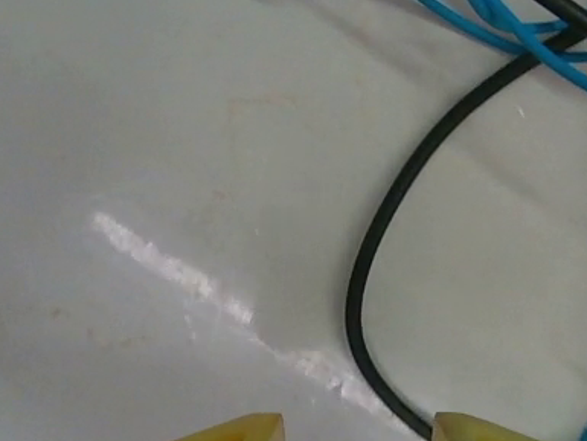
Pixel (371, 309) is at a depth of 12 centimetres.
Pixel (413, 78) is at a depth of 11 centimetres.
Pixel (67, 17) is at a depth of 12 centimetres.
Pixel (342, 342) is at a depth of 12 centimetres.
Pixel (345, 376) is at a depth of 12 centimetres.
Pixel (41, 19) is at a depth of 12 centimetres.
